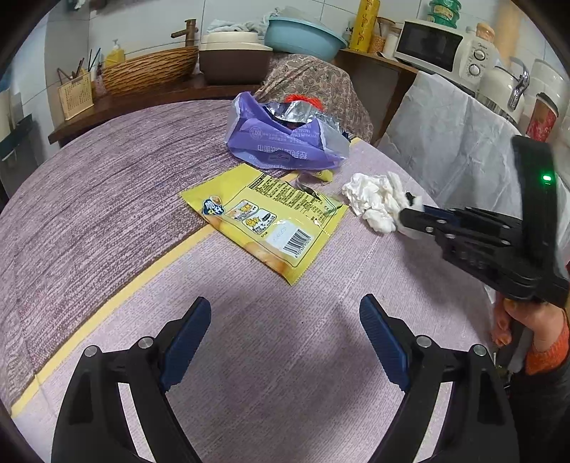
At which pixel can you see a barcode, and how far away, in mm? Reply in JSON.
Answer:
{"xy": [297, 243], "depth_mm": 178}

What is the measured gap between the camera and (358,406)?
10.7 centimetres

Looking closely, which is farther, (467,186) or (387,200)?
(467,186)

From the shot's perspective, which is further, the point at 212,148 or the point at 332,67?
the point at 332,67

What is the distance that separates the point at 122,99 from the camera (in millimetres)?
456

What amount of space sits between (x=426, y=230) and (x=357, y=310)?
9.4 centimetres

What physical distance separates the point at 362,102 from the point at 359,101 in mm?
307

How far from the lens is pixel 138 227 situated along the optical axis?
0.17 meters

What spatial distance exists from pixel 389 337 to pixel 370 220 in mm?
155

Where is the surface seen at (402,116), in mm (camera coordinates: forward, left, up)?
(606, -412, 433)

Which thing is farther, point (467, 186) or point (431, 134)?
point (431, 134)

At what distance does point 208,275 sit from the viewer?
0.15 m

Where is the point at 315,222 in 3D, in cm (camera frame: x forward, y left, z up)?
(19.4, -2.7, 1.5)

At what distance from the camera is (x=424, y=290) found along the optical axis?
174 mm

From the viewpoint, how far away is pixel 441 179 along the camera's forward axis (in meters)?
0.53

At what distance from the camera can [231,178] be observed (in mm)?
214

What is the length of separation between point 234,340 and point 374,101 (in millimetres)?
1230

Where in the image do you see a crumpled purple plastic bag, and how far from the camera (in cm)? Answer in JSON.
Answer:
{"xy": [281, 142], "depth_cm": 21.1}

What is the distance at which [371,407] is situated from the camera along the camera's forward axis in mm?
106
